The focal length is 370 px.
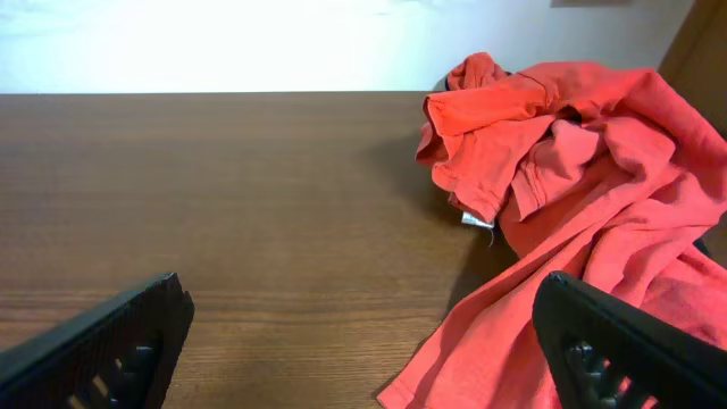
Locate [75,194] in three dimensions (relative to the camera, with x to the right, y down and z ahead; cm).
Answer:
(-29.8, -0.9, 38.2)

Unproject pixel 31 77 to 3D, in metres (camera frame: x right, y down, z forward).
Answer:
(-0.488, -0.186, 0.542)

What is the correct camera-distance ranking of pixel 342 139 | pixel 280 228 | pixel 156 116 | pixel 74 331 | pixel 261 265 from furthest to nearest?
pixel 156 116, pixel 342 139, pixel 280 228, pixel 261 265, pixel 74 331

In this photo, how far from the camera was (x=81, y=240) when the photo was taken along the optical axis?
33.1 centimetres

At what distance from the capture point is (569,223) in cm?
26.2

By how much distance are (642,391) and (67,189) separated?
1.599ft

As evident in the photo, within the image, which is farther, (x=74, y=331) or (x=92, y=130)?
(x=92, y=130)

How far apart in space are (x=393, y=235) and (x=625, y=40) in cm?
52.7

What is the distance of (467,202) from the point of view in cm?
31.6

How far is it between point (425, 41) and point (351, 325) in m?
0.442

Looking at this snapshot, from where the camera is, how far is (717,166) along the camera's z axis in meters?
0.255

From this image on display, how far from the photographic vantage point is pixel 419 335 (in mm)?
268

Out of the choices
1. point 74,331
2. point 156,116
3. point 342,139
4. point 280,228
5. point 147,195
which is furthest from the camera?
point 156,116

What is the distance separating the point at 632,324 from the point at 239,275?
0.285 meters

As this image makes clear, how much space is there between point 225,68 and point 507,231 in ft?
1.524

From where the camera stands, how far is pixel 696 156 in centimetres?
26.2

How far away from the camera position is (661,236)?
249 millimetres

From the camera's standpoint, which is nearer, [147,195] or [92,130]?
[147,195]

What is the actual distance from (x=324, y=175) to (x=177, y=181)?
161 mm

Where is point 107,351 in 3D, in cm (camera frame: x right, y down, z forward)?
(-4.8, 2.8, 6.9)

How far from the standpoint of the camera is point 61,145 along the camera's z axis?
17.91 inches

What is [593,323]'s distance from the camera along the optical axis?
7.5cm

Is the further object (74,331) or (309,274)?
(309,274)
